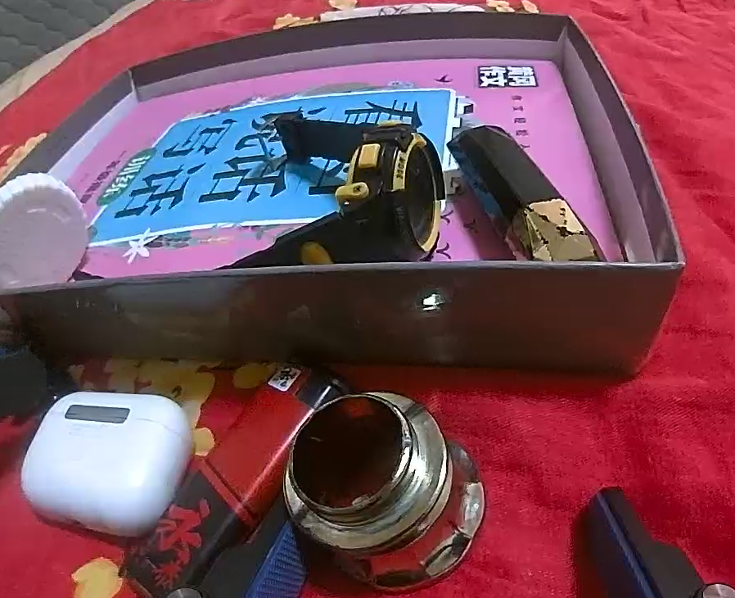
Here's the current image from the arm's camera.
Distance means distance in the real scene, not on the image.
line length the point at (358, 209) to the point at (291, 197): 3.0 inches
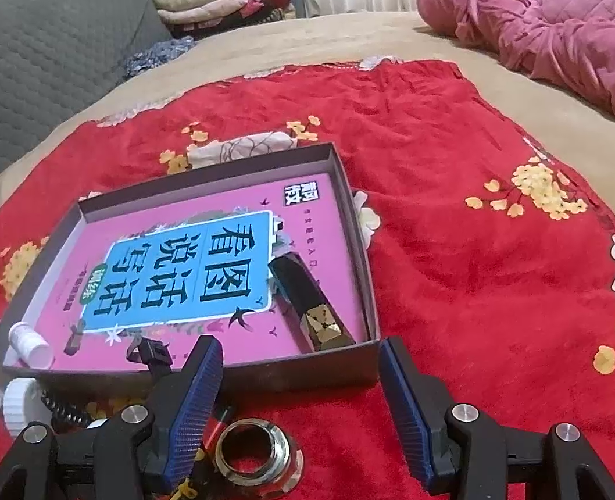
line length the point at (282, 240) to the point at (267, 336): 3.6 inches
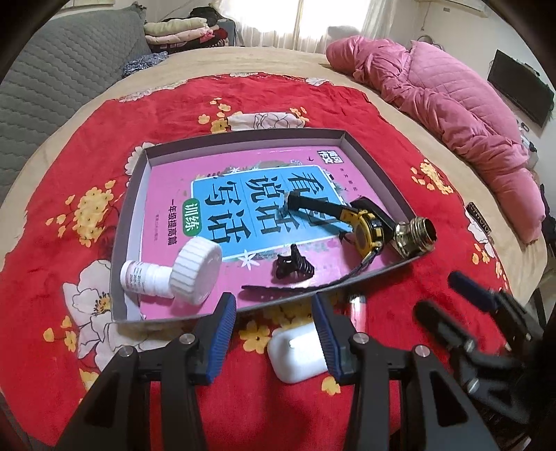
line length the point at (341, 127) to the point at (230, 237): 12.8 inches
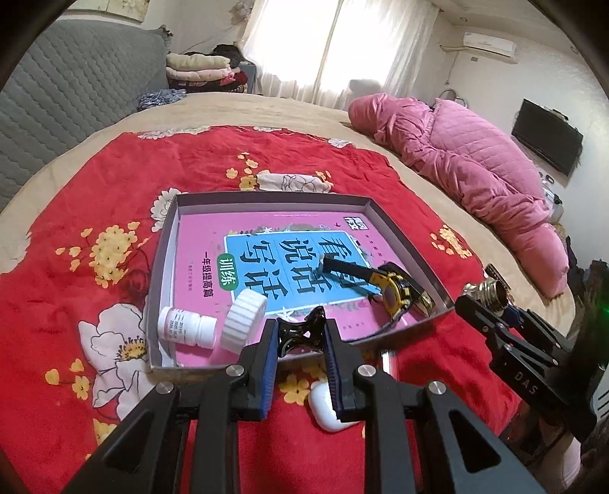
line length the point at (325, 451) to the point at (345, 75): 123.6 inches
